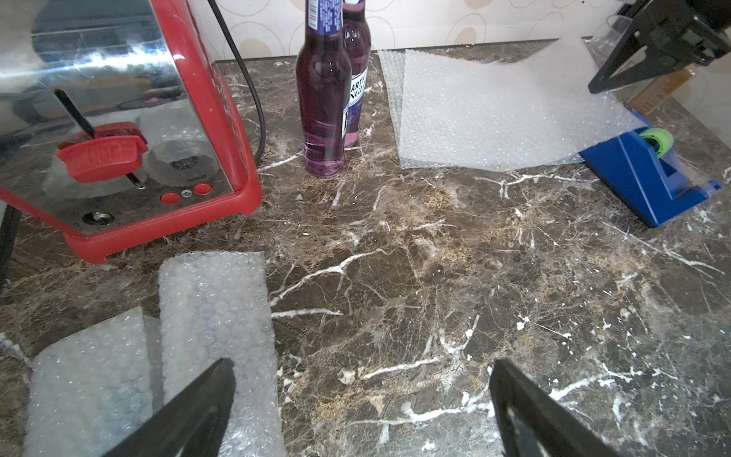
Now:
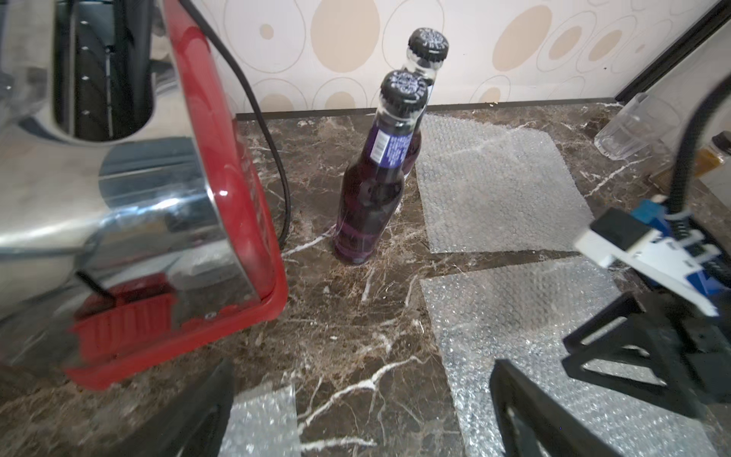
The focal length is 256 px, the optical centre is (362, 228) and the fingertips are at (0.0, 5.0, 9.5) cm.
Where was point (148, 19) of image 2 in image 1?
out of view
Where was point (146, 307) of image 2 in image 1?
[118, 144]
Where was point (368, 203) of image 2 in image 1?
[320, 86]
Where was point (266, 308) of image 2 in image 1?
[240, 200]
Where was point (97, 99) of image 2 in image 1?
out of view
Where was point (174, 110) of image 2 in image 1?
out of view
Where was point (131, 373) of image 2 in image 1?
[122, 249]
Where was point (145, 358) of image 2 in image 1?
[133, 234]
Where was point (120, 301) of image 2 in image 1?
[96, 136]
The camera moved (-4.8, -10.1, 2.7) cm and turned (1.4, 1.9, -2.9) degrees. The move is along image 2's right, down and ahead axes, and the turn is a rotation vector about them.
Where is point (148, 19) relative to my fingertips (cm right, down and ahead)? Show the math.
Match in image 1: out of view, so can't triangulate
Depth: about 13.7 cm
Right of the camera: about -11.5 cm
Down from the camera: about -10.5 cm
Offset = (right, down, depth) - fingertips = (-11.5, -10.5, 13.7) - (0.0, 5.0, 9.5) = (-11.5, -15.5, 4.2) cm
Between the fingers? no
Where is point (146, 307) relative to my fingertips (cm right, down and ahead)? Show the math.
Match in image 1: (118, 144)
Lens distortion: small
With the camera's turn undone = (118, 144) rotated by (-1.4, -1.9, 2.9) degrees = (108, 136)
Disparity in y = 136 - 307 = -171 px
Pixels from centre = 136 - 228 = -92 px
Depth = (focal length * move down - pixels from centre * move ahead) / disparity = (256 * (-10.1) - (-92) * 2.7) / (-171) = (-2585.6 - (-248.4)) / (-171) = -2337.2 / (-171) = 13.7 cm
Right of the camera: about -11.6 cm
Down from the camera: about 4.0 cm
Offset = (right, down, depth) - fingertips = (-11.6, 4.0, 13.7) - (0.0, 5.0, 9.5) = (-11.6, -1.0, 4.2) cm
Between the fingers? no
